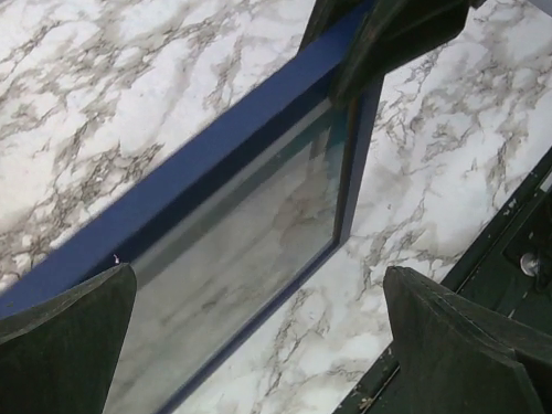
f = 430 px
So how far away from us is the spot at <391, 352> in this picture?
I'd estimate 49.4 centimetres.
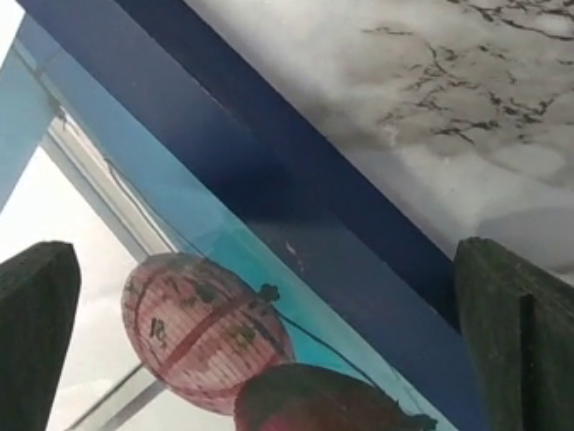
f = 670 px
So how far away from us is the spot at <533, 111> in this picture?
I'd estimate 13.4 centimetres.
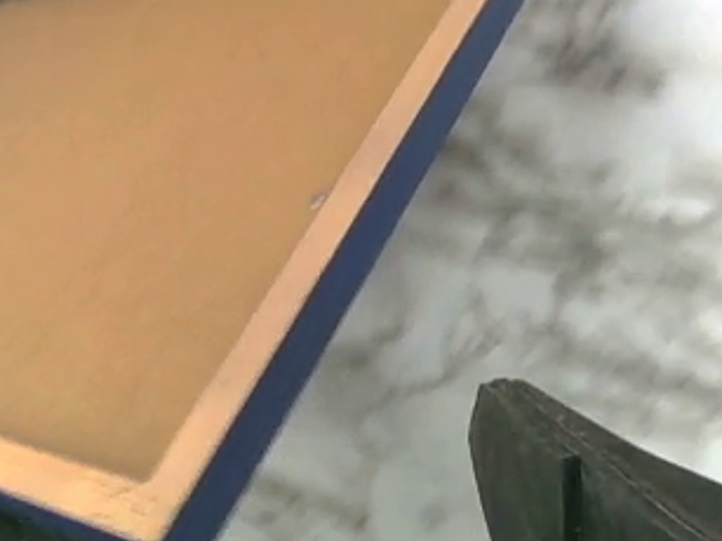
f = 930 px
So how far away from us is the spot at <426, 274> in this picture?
I'd estimate 49.9 centimetres.
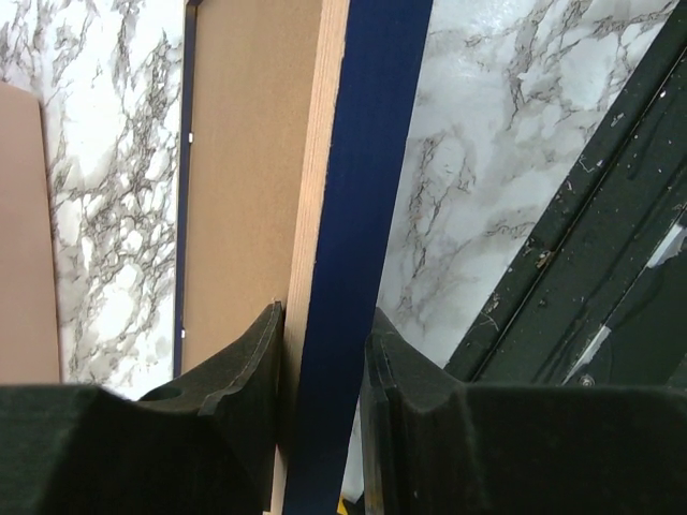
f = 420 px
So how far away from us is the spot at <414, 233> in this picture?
I'd estimate 38.6 centimetres.
